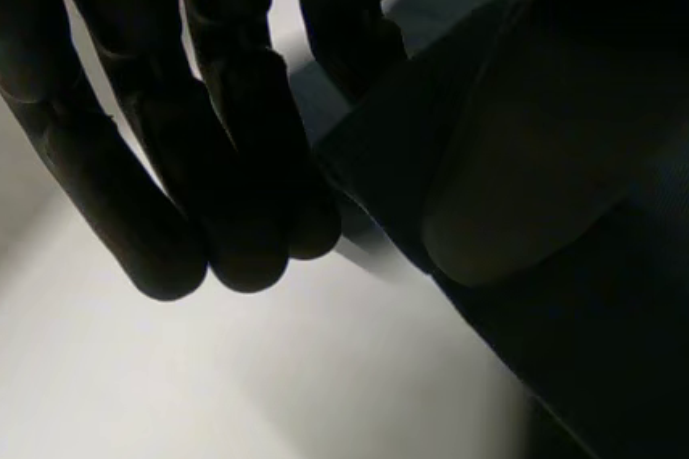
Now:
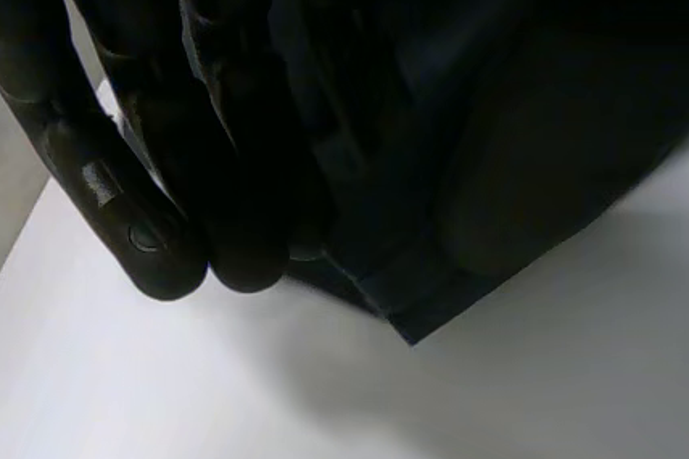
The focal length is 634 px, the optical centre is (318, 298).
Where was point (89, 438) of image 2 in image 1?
[136, 318]
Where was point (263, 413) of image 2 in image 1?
[251, 325]
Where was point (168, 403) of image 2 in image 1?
[193, 307]
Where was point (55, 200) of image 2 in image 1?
hidden
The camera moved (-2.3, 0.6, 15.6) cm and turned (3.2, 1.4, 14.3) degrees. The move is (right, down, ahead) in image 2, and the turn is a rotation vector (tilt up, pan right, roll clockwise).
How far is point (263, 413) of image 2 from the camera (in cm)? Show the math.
Same point in image 1: (251, 325)
Lens distortion: small
Without the rotation = (251, 325) rotated by (-3.2, -1.4, -14.3) degrees = (248, 378)
Disparity in y = 378 − 413 = -35 px
Pixels from centre = 378 − 298 = 80 px
Depth = (focal length × move down − pixels from centre × move ahead) ÷ disparity = (634 × 0.6 − 80 × 15.6) ÷ (-35) = (380.4 − 1248) ÷ (-35) = -867.6 ÷ (-35) = 24.8 cm
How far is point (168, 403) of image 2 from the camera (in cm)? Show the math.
Same point in image 1: (193, 307)
Lens distortion: small
Without the rotation = (193, 307) rotated by (-3.2, -1.4, -14.3) degrees = (187, 375)
Disparity in y = 375 − 403 = -28 px
Pixels from centre = 375 − 298 = 77 px
Depth = (focal length × move down − pixels from centre × move ahead) ÷ disparity = (634 × 0.6 − 77 × 15.6) ÷ (-28) = (380.4 − 1201.2) ÷ (-28) = -820.8 ÷ (-28) = 29.3 cm
